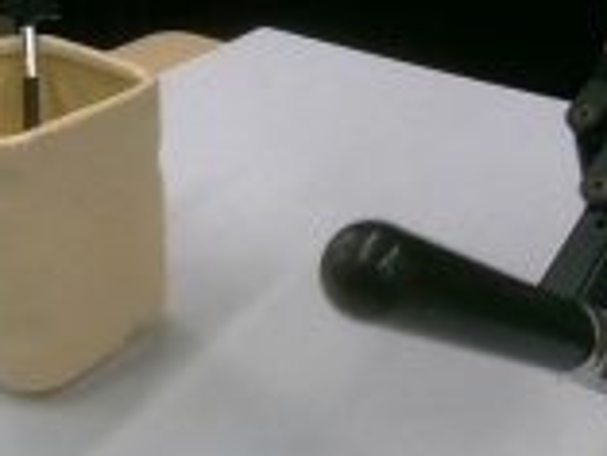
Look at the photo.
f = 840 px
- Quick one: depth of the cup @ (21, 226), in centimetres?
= 26.2
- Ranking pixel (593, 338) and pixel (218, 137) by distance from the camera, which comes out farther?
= pixel (218, 137)
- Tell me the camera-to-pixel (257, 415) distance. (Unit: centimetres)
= 30.8
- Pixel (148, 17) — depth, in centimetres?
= 138.0
